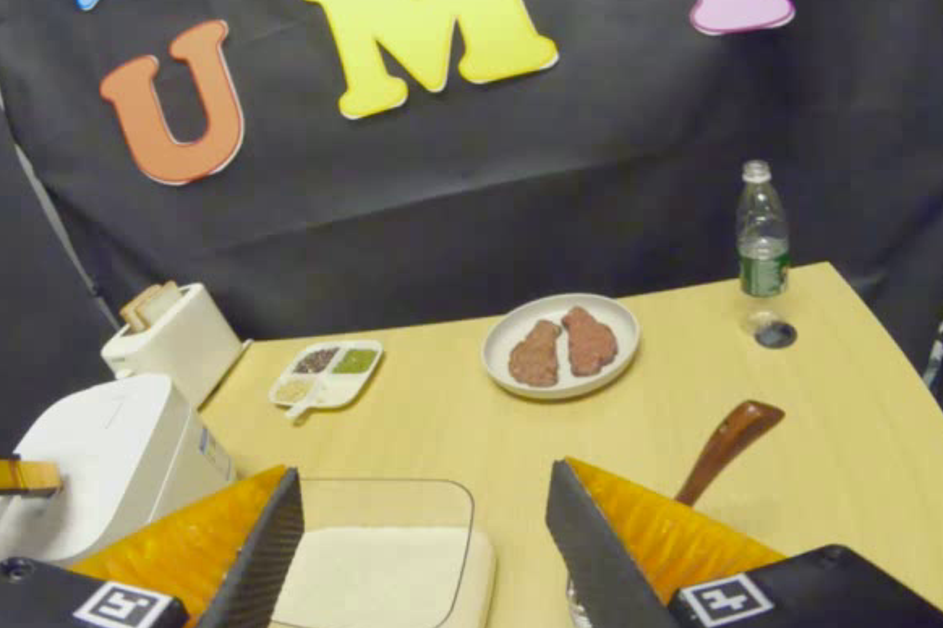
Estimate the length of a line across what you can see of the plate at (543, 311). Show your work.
Actual span ≈ 20.6 cm
Edges: (483, 357), (639, 335)
Span in pixels = √((639 - 483)² + (357 - 335)²) = 158 px
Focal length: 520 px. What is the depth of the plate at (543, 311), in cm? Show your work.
Distance from the camera = focal length · actual span / span in pixels = 520 · 20.6 / 158 = 67.8 cm
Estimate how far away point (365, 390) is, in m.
0.71
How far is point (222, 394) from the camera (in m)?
0.82
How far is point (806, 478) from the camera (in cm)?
32.4
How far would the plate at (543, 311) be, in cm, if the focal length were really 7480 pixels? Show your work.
Distance from the camera = focal length · actual span / span in pixels = 7480 · 20.6 / 158 = 975.2 cm
